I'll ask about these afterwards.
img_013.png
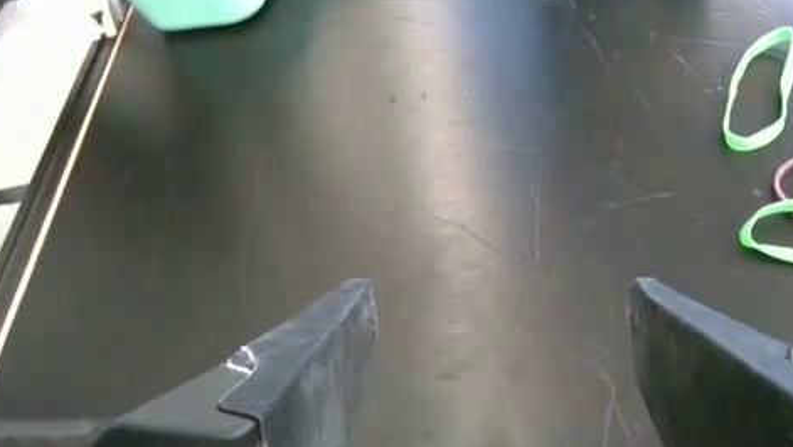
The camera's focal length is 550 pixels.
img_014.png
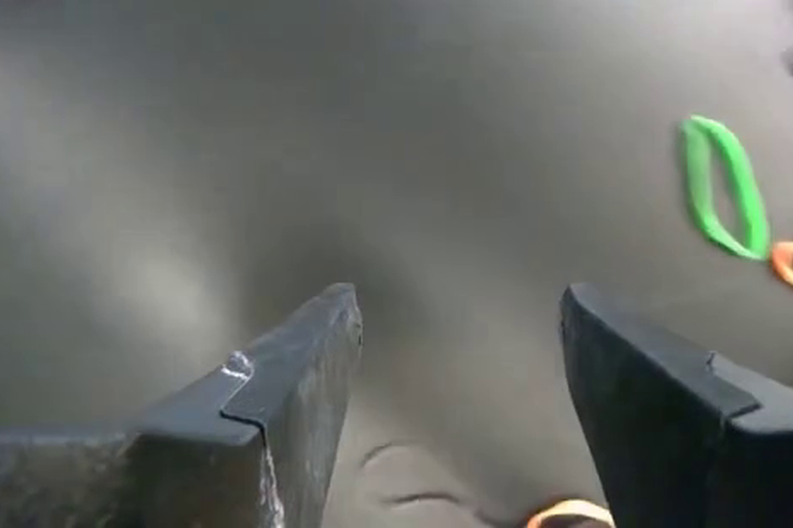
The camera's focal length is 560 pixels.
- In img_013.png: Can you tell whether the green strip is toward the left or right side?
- right
